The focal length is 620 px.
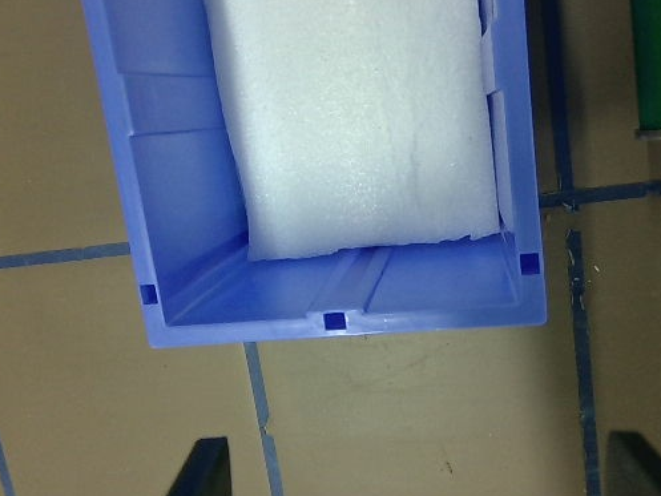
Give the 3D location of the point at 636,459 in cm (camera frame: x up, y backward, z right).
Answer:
(-4.4, -12.7, 6.4)

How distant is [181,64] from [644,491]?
0.322 m

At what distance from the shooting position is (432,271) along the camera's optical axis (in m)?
0.348

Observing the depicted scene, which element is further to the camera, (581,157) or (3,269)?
(3,269)

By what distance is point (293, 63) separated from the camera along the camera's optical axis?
38.4 cm

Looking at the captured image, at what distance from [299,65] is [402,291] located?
0.160m

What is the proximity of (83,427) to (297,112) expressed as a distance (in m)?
0.322

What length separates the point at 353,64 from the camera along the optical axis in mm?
378

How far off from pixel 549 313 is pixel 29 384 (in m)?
0.414

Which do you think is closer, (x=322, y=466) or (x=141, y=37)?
(x=141, y=37)

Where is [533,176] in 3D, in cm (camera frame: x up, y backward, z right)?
(3.2, -26.9, 9.1)

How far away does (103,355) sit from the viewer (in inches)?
19.68

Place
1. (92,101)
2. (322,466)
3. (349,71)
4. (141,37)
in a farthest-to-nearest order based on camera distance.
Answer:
(322,466) → (92,101) → (349,71) → (141,37)

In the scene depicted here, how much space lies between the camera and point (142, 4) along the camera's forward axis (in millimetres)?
327

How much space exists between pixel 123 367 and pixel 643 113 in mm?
411

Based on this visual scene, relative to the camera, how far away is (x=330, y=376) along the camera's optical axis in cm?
46.5

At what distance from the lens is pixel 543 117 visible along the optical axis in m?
0.391

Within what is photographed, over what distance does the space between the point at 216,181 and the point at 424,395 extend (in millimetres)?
215

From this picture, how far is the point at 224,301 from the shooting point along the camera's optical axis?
13.85 inches

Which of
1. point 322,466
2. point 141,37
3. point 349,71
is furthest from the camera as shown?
point 322,466

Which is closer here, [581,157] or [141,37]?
[141,37]

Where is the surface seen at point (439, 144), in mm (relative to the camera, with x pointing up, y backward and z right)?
(65, -378, 68)

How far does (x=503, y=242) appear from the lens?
368 mm
